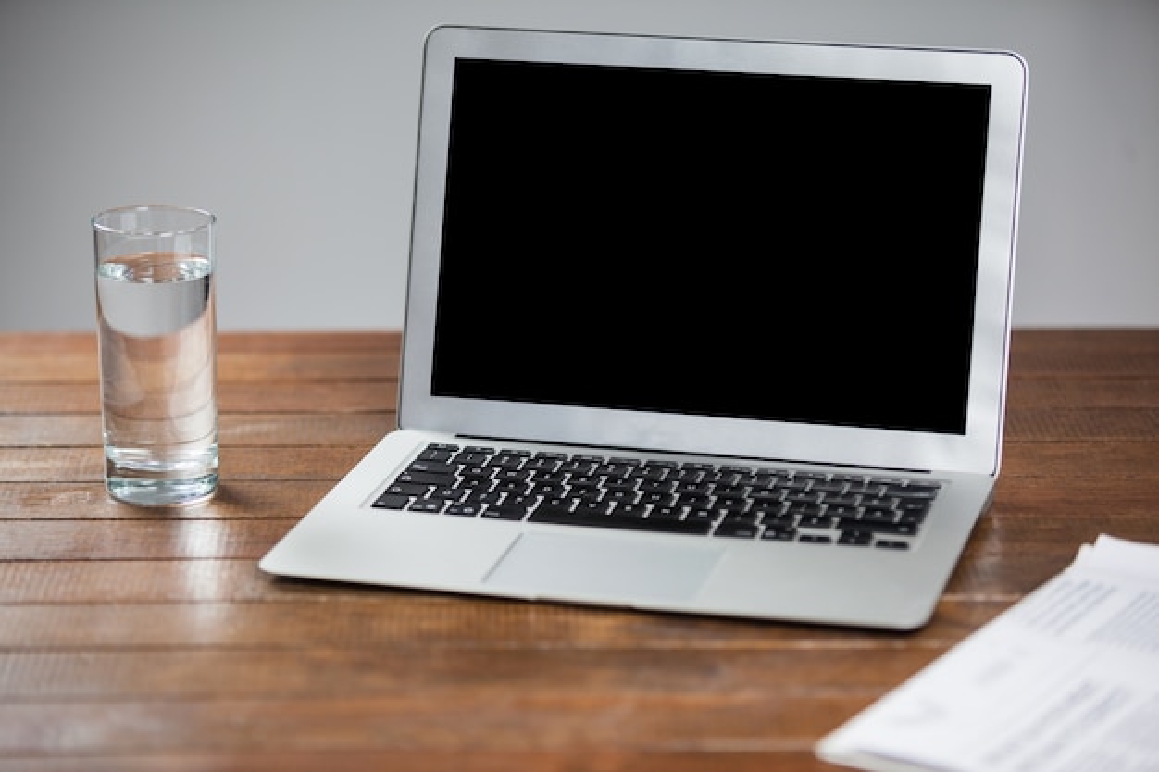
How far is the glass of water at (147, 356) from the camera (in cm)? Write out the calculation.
Edges: (153, 205), (158, 506)
True span ≈ 14.6 cm
Span in pixels = sqrt((158 - 153)^2 + (506 - 205)^2) = 301 px
Focal length ≈ 2980 px
Distance from the camera = focal length * true span / span in pixels = 2980 * 14.6 / 301 = 144.5 cm
